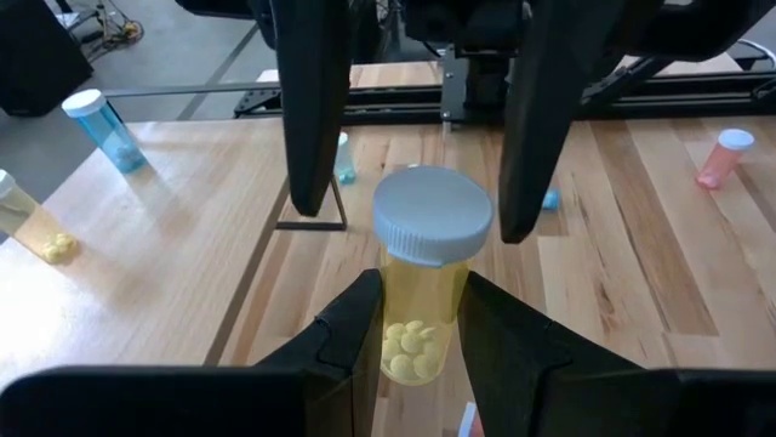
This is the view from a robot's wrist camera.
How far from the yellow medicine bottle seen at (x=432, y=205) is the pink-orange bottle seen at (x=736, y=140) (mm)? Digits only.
439
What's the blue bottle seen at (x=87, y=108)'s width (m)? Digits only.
0.024
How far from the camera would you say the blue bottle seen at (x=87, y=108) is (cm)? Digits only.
27.9
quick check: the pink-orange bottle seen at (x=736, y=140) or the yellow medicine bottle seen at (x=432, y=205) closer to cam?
yellow medicine bottle
